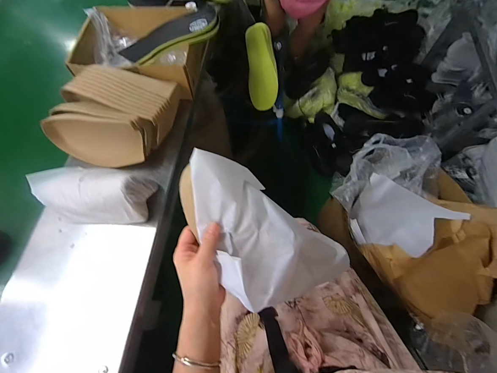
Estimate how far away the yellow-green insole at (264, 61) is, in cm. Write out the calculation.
Opposite edges: (259, 22), (265, 111)
Actual size: about 31.9 cm
Apparent size = sqrt((265 - 259)^2 + (111 - 22)^2) = 89 px
Focal length: about 260 px
Distance = focal length * actual size / apparent size = 260 * 31.9 / 89 = 93.2 cm
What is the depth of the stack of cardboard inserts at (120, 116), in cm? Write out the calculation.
Opposite edges: (50, 109), (164, 138)
Actual size: about 25.4 cm
Apparent size = sqrt((164 - 50)^2 + (138 - 109)^2) = 118 px
Distance = focal length * actual size / apparent size = 260 * 25.4 / 118 = 56.0 cm
